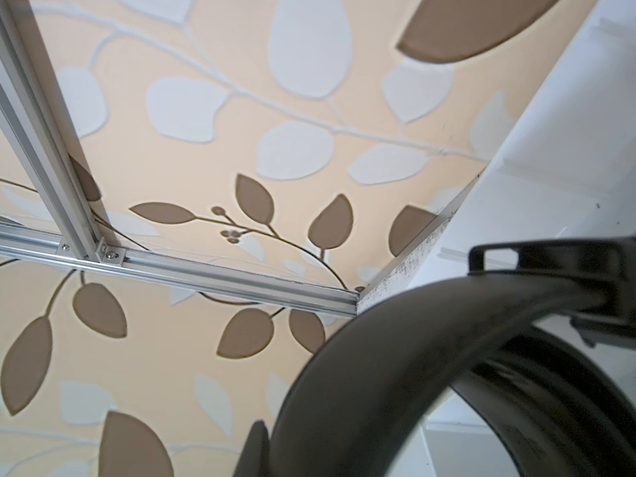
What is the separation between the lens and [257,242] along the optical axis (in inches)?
17.95

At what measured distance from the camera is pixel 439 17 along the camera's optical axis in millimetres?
240

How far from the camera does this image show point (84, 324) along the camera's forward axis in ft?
1.408

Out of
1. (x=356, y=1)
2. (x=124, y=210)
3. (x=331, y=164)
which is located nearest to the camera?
(x=356, y=1)

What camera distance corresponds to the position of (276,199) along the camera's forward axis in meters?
0.386

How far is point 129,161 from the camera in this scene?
1.110ft

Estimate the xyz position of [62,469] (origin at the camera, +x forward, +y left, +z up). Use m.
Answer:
(0.345, 0.301, -0.255)

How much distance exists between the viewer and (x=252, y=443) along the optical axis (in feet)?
0.246

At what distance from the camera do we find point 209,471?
39.8cm

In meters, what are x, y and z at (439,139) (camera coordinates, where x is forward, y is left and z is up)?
(0.319, -0.110, 0.085)

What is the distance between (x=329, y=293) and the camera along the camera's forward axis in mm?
555

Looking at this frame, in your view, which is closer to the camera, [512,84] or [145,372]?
[512,84]

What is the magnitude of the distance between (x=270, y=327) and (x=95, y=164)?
329 mm

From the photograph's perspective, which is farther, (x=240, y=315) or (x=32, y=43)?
(x=240, y=315)

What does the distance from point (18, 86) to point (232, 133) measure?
0.170 m

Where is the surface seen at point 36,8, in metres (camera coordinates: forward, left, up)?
(0.222, 0.203, 0.154)

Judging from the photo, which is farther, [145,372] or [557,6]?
[145,372]

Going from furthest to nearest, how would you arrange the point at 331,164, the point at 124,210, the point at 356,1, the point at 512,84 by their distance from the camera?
1. the point at 124,210
2. the point at 331,164
3. the point at 512,84
4. the point at 356,1

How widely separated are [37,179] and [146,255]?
0.189m

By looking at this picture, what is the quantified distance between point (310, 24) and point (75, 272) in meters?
0.465

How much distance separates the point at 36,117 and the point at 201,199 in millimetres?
168

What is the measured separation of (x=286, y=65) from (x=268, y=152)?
0.085 m

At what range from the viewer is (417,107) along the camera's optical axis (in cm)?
29.4
